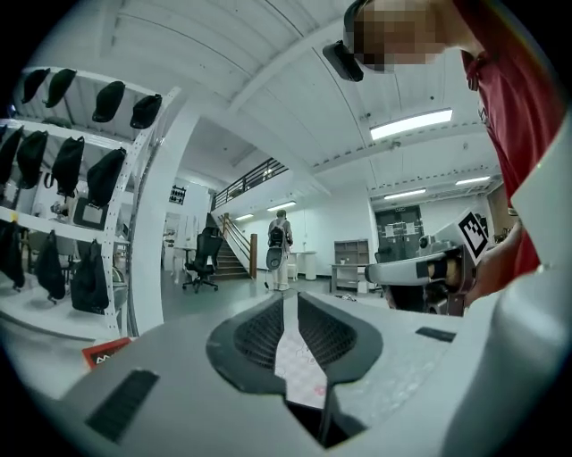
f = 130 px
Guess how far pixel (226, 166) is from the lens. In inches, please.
About 255.8 in.
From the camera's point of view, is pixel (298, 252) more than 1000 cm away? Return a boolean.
false
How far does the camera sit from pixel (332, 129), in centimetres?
About 185.3 cm from the camera.
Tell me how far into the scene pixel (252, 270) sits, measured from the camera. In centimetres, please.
It's about 352.8 cm away.
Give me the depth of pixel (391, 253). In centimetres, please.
It's 290.2 cm away.
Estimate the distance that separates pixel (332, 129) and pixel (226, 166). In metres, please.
Roughly 6.327 m in a straight line.
